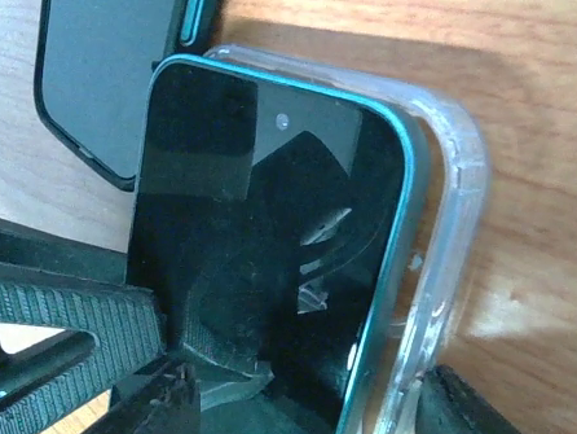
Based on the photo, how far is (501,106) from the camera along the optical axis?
8.4 cm

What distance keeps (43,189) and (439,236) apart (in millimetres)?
169

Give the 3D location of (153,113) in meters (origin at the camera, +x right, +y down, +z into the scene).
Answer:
(-0.031, -0.024, 0.117)

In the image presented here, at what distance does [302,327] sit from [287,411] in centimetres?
1.8

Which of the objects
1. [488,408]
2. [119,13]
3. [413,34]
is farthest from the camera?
[119,13]

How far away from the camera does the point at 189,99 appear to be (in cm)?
11.0

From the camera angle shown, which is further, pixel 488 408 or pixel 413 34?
pixel 413 34

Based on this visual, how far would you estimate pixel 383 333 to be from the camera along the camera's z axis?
0.09 metres

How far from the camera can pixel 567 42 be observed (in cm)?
7.6

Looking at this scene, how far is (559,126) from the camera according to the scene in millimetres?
78

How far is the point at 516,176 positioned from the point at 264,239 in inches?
1.87

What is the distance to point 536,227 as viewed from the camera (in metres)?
0.08

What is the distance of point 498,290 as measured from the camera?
8.7cm

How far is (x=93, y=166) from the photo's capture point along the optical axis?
0.502ft

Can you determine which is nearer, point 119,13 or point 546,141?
point 546,141

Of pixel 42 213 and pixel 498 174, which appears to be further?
pixel 42 213

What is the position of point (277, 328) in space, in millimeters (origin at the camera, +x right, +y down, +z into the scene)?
(-2, 22, 101)

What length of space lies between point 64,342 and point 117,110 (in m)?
0.06

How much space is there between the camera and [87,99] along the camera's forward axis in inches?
5.94

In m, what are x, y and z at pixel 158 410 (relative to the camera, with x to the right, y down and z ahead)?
(-0.019, 0.028, 0.073)

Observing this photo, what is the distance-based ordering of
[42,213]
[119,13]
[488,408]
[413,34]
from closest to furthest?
[488,408]
[413,34]
[119,13]
[42,213]

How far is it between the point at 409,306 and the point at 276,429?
3.8cm

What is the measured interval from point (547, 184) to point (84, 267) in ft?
0.38
